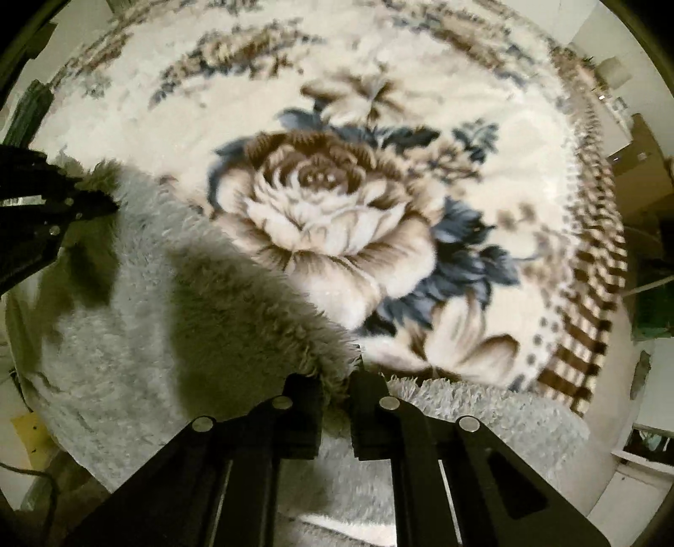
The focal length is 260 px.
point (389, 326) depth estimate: 20.8 centimetres.
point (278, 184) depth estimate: 23.1 centimetres.
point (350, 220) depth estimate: 22.5 centimetres.
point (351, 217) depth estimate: 22.5 centimetres.
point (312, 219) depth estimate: 22.5 centimetres.
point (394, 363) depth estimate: 20.3 centimetres.
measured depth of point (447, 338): 20.6 centimetres.
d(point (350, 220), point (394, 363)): 12.8 centimetres.
